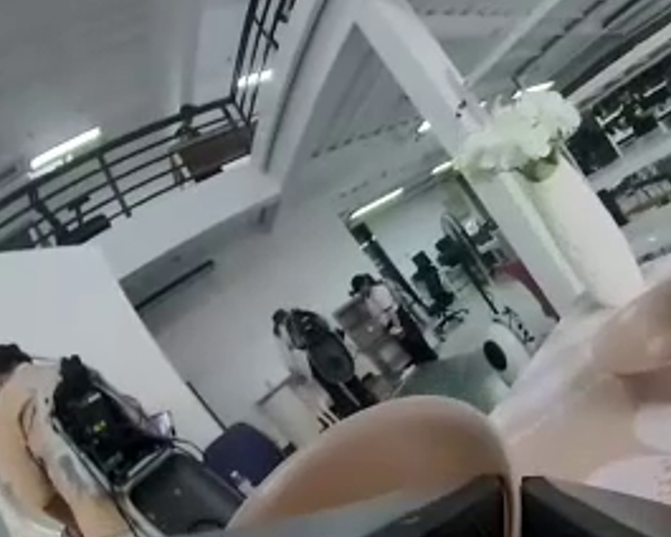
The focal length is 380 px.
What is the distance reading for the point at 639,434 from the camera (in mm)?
174

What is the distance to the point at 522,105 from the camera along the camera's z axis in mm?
342

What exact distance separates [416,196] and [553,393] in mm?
5502

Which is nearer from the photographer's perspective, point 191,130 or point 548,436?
point 548,436

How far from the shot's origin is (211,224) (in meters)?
4.17

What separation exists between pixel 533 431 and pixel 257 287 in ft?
16.24

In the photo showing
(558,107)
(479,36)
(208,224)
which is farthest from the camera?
(208,224)

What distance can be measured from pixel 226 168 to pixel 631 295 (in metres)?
4.56

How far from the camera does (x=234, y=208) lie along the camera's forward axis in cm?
425.7

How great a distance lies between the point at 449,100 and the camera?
6.388 feet

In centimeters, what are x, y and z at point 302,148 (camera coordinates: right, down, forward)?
(-33.8, -109.9, 370.7)

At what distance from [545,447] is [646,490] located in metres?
0.11

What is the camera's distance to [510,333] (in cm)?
172.7

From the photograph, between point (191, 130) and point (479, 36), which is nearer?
point (479, 36)

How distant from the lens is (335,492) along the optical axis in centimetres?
14.1

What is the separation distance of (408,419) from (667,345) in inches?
8.80

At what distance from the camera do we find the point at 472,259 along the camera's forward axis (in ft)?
10.96

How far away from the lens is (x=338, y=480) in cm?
14.2

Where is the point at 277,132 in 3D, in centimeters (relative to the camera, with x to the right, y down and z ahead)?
(-58.4, -123.8, 373.0)

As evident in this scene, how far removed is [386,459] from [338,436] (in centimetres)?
2.1

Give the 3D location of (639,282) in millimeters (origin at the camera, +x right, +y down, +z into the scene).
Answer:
(332, 13, 334)

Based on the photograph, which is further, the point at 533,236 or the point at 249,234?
the point at 249,234

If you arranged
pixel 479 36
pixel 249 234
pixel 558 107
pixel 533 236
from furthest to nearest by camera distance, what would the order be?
pixel 249 234
pixel 479 36
pixel 533 236
pixel 558 107
